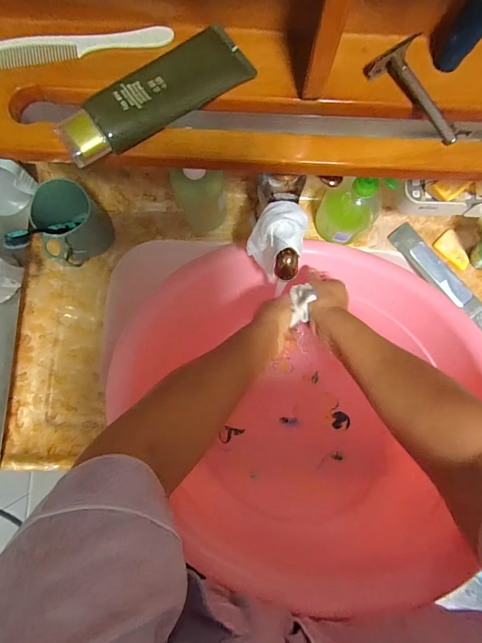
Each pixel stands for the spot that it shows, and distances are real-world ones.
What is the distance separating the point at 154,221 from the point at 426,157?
0.440 meters

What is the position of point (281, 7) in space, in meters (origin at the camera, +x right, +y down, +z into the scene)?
(0.035, -0.274, 0.286)

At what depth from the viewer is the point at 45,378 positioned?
0.542m

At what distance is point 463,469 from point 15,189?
2.026 ft

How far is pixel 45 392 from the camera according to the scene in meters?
0.545

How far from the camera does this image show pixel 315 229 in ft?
1.850

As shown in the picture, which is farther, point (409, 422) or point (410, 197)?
point (410, 197)

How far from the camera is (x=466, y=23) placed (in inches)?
9.87

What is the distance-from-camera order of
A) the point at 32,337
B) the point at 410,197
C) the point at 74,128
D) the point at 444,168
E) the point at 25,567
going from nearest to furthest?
the point at 25,567, the point at 74,128, the point at 444,168, the point at 410,197, the point at 32,337

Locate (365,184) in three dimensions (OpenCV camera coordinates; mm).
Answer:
(166, -183, 437)

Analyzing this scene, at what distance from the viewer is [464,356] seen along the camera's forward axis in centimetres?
42.8

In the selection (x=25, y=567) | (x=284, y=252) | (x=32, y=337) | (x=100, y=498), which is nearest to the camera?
(x=25, y=567)

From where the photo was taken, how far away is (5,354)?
20.05 inches

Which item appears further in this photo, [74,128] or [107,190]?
[107,190]

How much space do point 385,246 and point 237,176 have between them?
278mm

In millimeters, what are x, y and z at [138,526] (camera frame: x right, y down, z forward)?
(-58, 117, 187)

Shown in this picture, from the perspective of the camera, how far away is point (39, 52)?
0.955ft

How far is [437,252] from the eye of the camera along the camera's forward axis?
0.557 m

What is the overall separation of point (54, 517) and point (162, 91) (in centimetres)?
30.7

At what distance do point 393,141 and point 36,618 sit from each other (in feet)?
1.246

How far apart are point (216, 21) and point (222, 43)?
0.079 feet

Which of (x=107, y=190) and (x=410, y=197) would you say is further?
(x=107, y=190)

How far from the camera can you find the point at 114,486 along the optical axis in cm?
20.5
